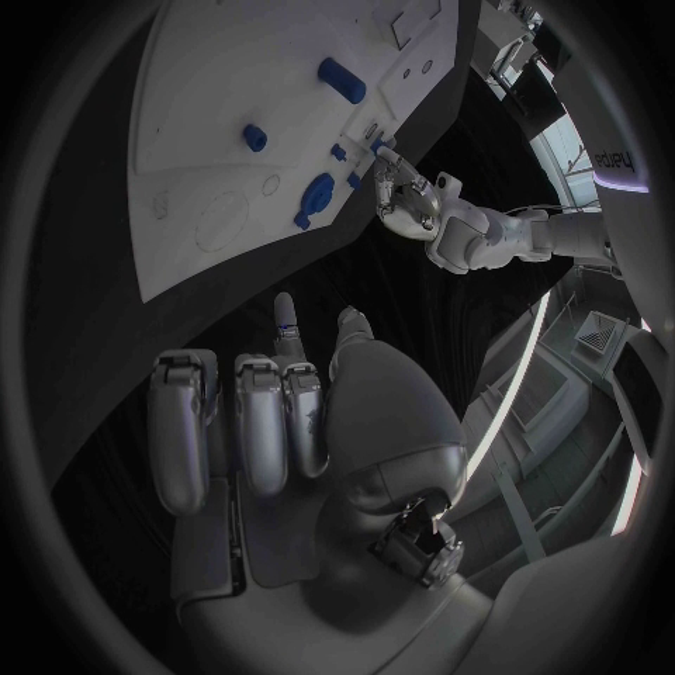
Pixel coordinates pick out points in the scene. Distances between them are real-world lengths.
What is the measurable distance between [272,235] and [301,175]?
86 millimetres

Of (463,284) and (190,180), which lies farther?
(463,284)

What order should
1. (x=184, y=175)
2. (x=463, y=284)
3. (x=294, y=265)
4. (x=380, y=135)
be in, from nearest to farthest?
(x=184, y=175) → (x=380, y=135) → (x=294, y=265) → (x=463, y=284)

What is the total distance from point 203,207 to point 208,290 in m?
0.125

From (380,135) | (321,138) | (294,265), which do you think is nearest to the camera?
(321,138)

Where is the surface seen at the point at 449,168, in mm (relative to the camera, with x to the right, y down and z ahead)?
(724, -851, 871)

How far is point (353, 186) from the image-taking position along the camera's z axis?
301 millimetres

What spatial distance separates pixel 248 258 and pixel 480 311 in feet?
5.260

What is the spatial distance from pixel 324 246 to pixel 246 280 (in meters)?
0.288

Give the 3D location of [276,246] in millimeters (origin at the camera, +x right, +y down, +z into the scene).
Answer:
(-99, -126, 303)

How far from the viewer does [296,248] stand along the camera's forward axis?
1.232ft

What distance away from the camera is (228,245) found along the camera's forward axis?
191 millimetres

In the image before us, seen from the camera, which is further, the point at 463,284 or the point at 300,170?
the point at 463,284

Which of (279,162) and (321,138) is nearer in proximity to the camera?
(279,162)

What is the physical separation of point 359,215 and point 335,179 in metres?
0.314

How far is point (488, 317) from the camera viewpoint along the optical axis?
4.126 ft

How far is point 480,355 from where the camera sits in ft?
4.052

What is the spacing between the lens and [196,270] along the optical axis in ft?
0.561

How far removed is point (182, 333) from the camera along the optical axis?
23.0cm

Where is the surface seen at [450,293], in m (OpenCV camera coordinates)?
(0.733, -0.222, 1.039)

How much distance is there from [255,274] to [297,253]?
0.413 feet

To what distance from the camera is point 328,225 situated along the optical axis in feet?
1.376

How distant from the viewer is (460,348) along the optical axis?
1.088 m
